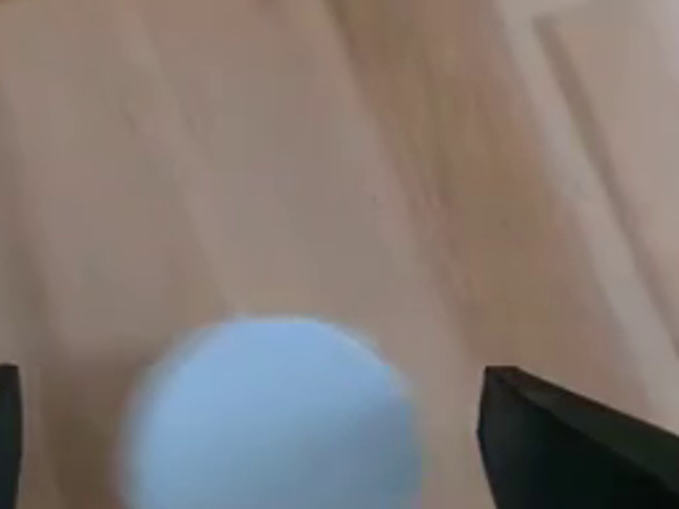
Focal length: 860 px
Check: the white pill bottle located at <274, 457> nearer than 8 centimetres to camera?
No.

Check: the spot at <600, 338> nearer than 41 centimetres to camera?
Yes.

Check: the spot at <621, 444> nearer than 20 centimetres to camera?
Yes.

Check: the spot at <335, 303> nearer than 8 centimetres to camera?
No.

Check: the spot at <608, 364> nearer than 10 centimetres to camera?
No.

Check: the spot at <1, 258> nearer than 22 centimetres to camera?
Yes.

